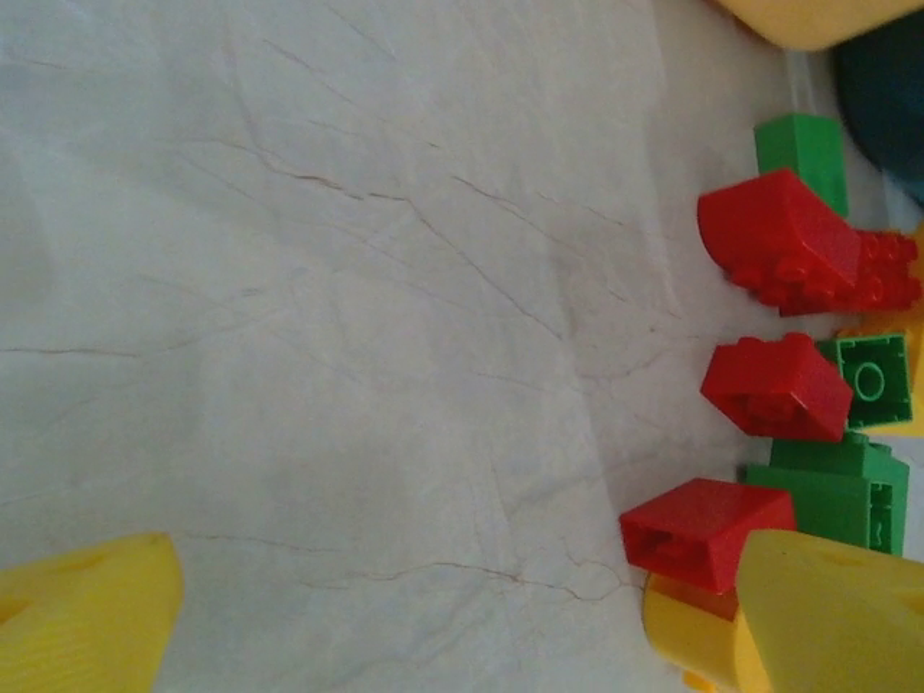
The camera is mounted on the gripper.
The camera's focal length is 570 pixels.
Q1. Facing the same way as the lens, would the red lego at pixel [685, 534] be off to your right or left?
[1] left
[2] right
A1. 2

Q2. If you swept your gaze across the photo from one side edge to the other, which edge, left or right, should you start from to reach the green brick at pixel [803, 143] as late as possible?
[1] left
[2] right
A2. 1

